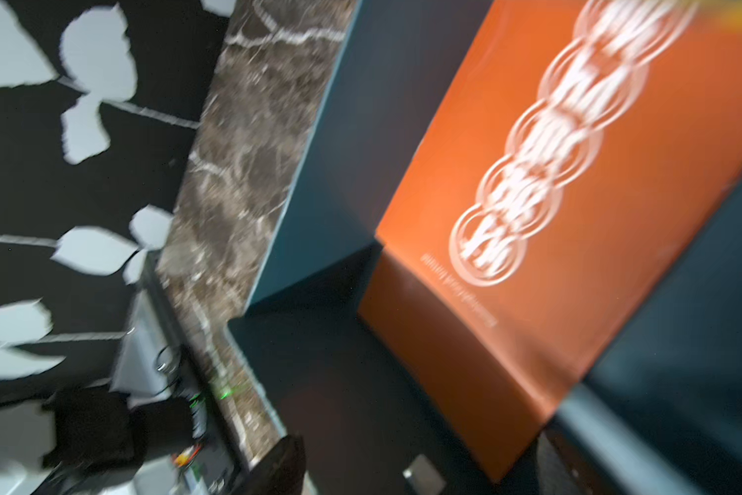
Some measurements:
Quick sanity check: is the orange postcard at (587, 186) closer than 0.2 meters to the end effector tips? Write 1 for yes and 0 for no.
1

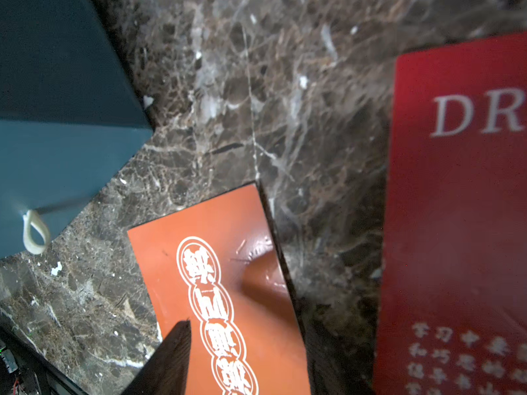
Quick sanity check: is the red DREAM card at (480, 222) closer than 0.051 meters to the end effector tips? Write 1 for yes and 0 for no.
0

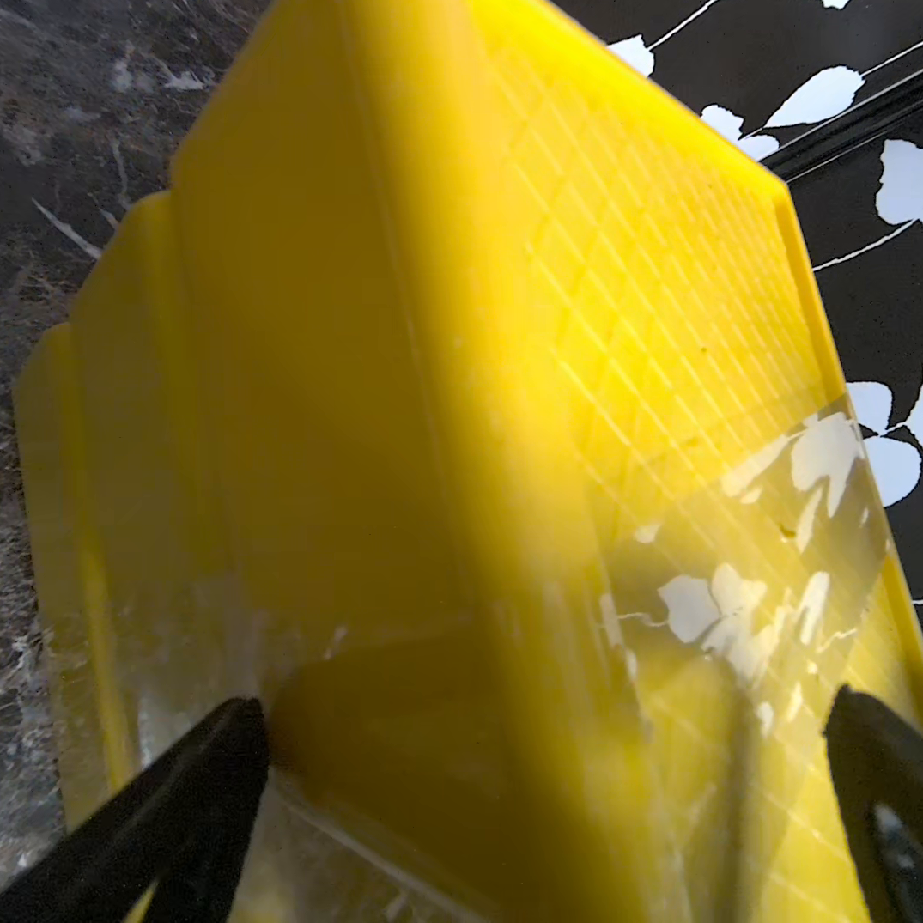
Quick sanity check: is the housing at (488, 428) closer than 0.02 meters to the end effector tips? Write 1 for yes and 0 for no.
0

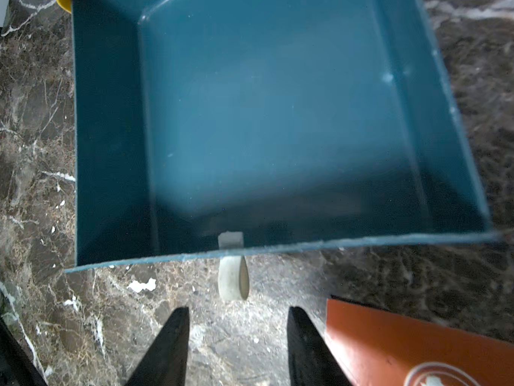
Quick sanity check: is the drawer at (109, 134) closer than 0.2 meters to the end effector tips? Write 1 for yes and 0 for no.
1

